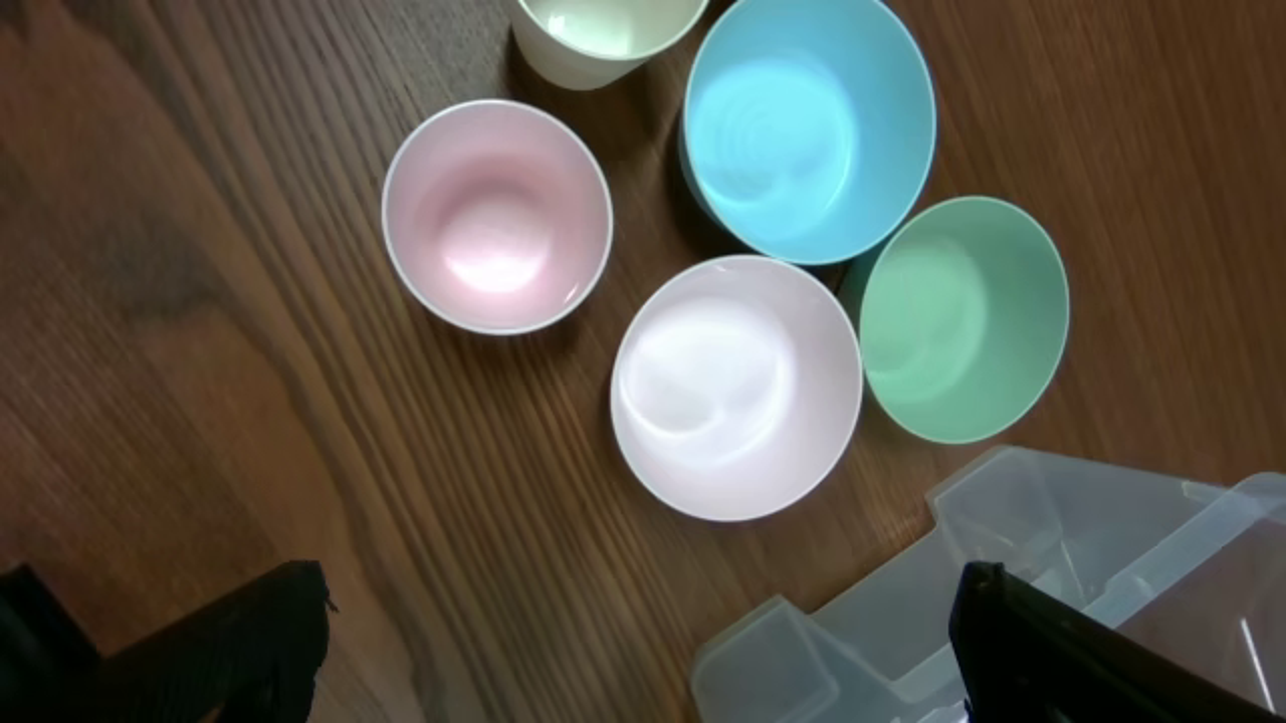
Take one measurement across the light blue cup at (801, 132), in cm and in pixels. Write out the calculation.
Real size ≈ 11.4 cm
Endpoints: (684, 132), (935, 132)
Apparent size = 935 − 684 = 251 px
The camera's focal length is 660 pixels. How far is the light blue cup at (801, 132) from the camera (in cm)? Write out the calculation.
Distance = focal length × real size ÷ apparent size = 660 × 11.4 ÷ 251 = 30.0 cm
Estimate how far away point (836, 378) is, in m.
0.31
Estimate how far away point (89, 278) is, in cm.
26.3
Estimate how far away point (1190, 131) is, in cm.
38.8
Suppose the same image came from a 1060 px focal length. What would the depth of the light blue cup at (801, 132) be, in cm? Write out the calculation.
Distance = focal length × real size ÷ apparent size = 1060 × 11.4 ÷ 251 = 48.1 cm
